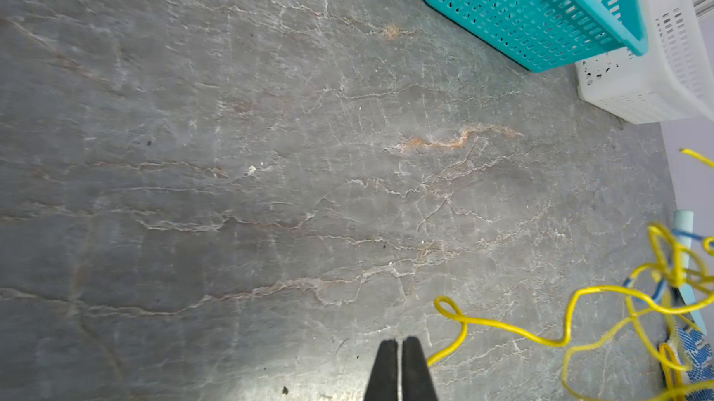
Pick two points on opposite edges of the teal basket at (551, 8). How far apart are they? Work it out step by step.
True size ≈ 21.8 cm
Edges: (442, 13), (641, 13)
Size in the image = 641 − 442 = 199 px
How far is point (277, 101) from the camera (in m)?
0.189
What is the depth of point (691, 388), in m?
0.407
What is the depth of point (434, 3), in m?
0.276
